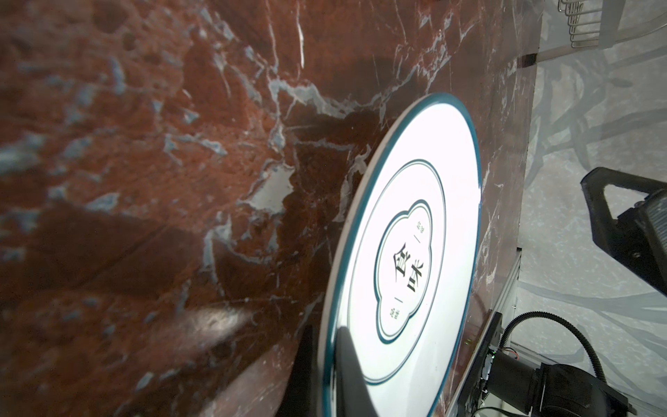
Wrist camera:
Operator: Hey, is the hand aimed at the green cloud emblem at (414, 234) to within about 0.03 meters?
Robot: No
Operator: Forward gap along the gripper's pointing direction between gripper tips and the green cloud emblem at (414, 234) (metres)?
Robot: Around 0.070 meters
